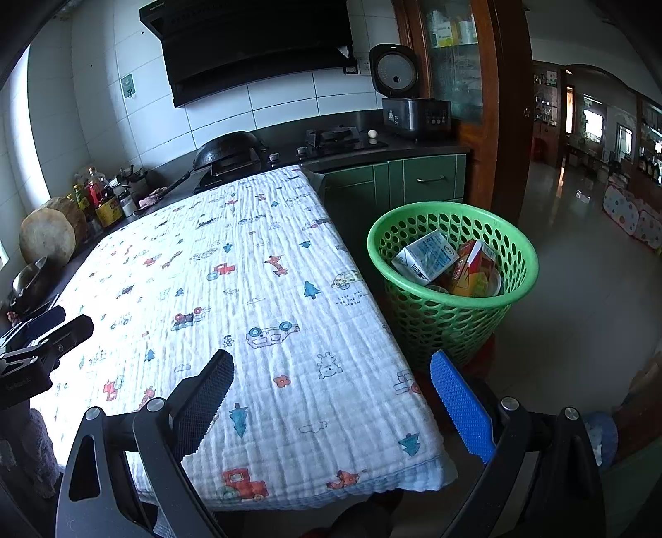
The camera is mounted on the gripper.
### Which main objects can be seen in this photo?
Printed cloth, basket, wok, stove, range hood, bottles, cabinets

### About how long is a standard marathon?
A standard marathon is about 42.2 kilometres long.

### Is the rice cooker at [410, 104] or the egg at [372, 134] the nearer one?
The rice cooker.

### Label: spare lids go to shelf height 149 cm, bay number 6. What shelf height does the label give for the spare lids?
149 cm

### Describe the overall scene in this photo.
This is a home kitchen with white wall tiles, a dark countertop and a black range hood above the stove. A pale cloth with little printed pictures is spread across the foreground, with a plastic basket holding packages beside it. On the right, the view opens into another room with a shiny floor.

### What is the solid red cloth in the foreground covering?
The cloth in the foreground isn't solid red; it is white with small colourful printed pictures.

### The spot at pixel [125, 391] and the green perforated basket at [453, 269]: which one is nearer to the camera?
The spot at pixel [125, 391].

